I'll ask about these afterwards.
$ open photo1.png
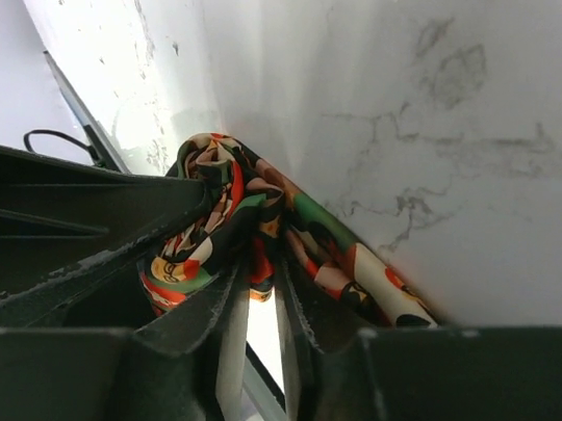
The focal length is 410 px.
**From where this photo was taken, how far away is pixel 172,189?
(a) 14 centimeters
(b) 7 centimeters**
(a)

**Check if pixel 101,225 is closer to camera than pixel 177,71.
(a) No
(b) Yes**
(b)

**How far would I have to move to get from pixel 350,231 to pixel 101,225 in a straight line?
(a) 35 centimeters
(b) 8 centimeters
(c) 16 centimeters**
(b)

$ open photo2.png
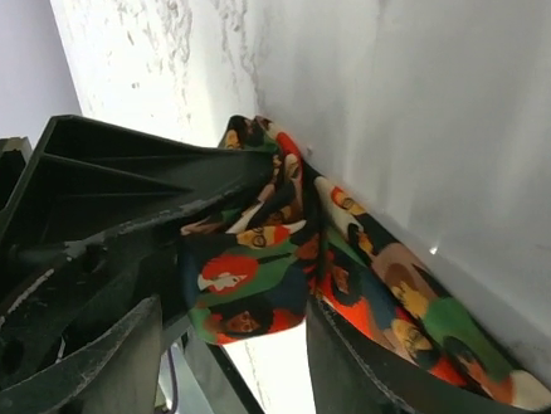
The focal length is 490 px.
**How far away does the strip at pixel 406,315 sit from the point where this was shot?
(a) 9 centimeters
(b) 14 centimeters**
(b)

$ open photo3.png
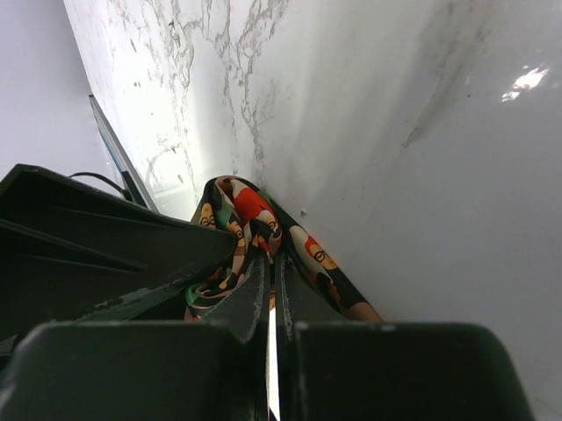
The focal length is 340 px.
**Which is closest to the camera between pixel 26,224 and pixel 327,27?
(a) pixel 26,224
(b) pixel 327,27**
(b)

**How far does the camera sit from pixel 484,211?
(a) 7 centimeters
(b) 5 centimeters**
(a)

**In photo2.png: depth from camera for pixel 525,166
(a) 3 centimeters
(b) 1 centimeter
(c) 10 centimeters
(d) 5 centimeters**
(c)

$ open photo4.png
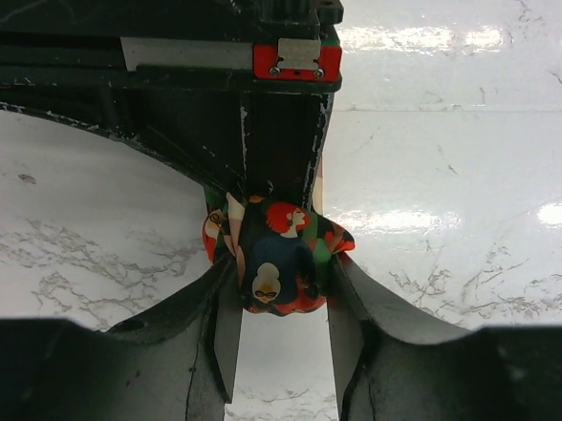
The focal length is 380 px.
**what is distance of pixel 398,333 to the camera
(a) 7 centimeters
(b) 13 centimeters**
(a)

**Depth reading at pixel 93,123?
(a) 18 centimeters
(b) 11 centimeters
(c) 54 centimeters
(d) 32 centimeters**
(b)

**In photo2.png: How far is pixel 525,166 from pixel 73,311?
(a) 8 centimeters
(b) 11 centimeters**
(b)

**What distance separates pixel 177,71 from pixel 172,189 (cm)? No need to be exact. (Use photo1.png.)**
6 centimeters

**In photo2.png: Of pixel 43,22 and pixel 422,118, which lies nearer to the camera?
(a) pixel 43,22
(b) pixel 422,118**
(b)

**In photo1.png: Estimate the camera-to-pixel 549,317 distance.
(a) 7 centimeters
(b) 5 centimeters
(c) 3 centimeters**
(a)

